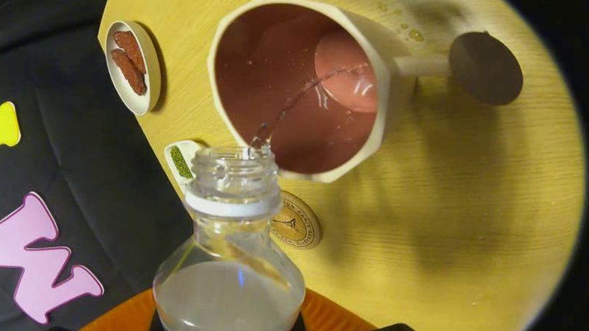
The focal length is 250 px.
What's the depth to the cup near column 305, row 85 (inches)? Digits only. 6.1
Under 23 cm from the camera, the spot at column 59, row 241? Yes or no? no
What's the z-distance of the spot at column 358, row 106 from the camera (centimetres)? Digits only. 16.4
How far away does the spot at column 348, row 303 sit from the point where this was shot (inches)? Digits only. 12.7
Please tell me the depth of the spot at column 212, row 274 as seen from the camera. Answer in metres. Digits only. 0.076
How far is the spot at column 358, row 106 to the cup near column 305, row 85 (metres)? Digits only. 0.040
